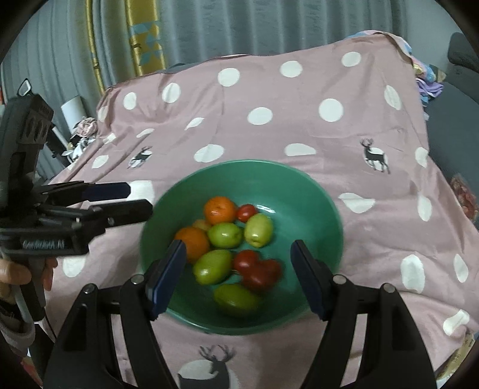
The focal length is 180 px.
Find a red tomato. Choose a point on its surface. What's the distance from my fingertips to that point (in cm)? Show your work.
Where the fingertips would meet: at (242, 246), depth ≈ 12.9 cm
Red tomato: at (245, 211), depth ≈ 24.7 cm
Forward = object depth - fingertip depth = 24.7 - 12.9 = 11.8 cm
Right of the fingertips ≈ 0.5 cm
Down from the fingertips ≈ -1.5 cm
Total distance = sqrt(forward^2 + right^2 + down^2) = sqrt(11.8^2 + 0.5^2 + (-1.5)^2) = 11.9 cm
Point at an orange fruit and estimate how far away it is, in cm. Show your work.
Position in the image: (220, 209)
Opposite edges: (203, 212), (236, 207)
Size in pixels = sqrt((236 - 203)^2 + (212 - 207)^2) = 33 px
Physical size ≈ 4.5 cm
Depth = focal length * physical size / size in pixels = 180 * 4.5 / 33 = 24.5 cm
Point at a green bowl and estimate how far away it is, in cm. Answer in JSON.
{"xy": [301, 211], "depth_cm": 22.3}
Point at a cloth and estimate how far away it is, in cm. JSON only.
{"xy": [305, 109], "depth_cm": 44.7}
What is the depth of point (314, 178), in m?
0.307
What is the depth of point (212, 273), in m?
0.180
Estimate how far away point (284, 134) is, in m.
0.427
